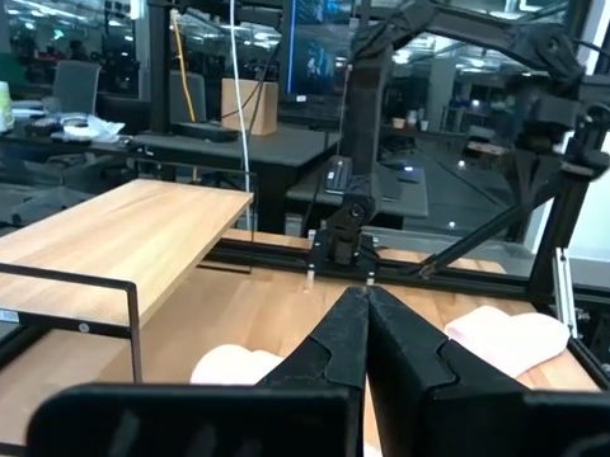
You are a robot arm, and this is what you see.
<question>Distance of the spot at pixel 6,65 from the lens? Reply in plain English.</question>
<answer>Looking through the camera, the spot at pixel 6,65 is about 334.9 centimetres away.</answer>
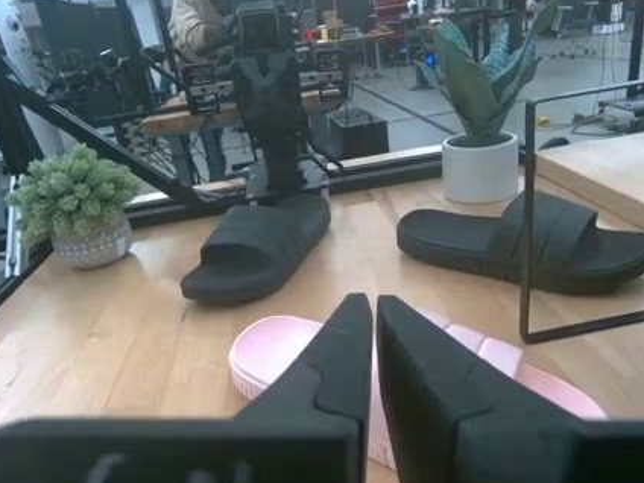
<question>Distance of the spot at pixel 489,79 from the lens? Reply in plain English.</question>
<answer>Looking through the camera, the spot at pixel 489,79 is about 56.9 centimetres away.</answer>
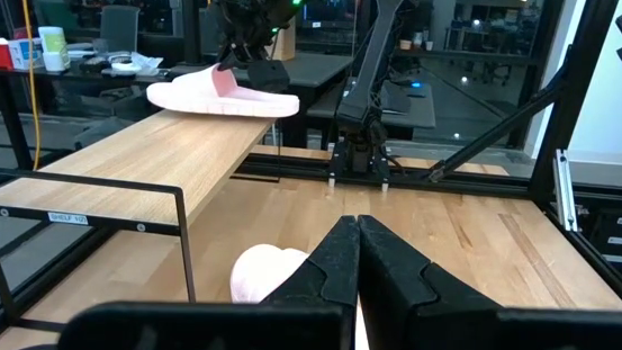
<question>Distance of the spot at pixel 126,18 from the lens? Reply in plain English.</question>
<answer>Looking through the camera, the spot at pixel 126,18 is about 291.4 centimetres away.</answer>
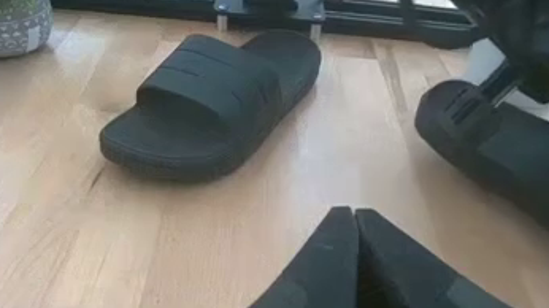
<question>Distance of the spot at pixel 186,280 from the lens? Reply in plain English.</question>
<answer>Looking through the camera, the spot at pixel 186,280 is about 30.5 centimetres away.</answer>
